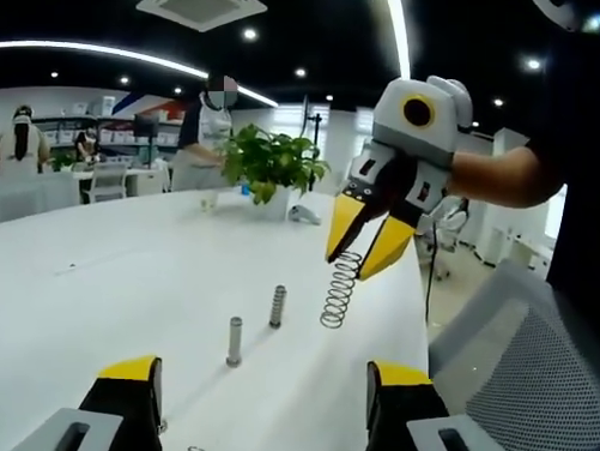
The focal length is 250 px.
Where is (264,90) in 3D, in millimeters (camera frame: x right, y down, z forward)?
(-696, -2929, 4895)

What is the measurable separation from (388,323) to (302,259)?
260 mm

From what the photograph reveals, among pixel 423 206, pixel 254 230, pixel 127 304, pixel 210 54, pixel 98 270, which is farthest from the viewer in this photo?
pixel 210 54

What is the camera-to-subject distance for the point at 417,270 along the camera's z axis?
23.91 inches

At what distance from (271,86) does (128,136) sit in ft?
10.17

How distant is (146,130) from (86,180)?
1.68 metres

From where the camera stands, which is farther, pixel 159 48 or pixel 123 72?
pixel 123 72

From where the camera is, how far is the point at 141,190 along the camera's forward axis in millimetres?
2663

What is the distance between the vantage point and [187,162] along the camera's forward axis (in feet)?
4.46

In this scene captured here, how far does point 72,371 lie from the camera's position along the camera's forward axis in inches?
5.54

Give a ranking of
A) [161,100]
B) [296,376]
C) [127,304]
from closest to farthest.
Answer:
[296,376]
[127,304]
[161,100]

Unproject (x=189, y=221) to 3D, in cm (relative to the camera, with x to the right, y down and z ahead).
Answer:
(-34.0, -1.7, 73.4)

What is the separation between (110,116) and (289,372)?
18.007 ft

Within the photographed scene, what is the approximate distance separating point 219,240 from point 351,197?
49.4 centimetres

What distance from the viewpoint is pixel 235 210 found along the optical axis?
38.55 inches

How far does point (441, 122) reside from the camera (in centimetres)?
16.7

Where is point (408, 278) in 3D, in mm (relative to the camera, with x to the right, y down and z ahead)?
(255, 118, 540)

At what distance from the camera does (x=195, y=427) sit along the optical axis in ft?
0.47

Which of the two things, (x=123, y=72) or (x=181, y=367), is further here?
(x=123, y=72)

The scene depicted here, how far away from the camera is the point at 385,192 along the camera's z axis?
0.629 feet

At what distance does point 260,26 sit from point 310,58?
1.08m

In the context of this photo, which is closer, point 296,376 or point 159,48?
point 296,376

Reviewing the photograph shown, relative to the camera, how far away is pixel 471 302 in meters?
0.28
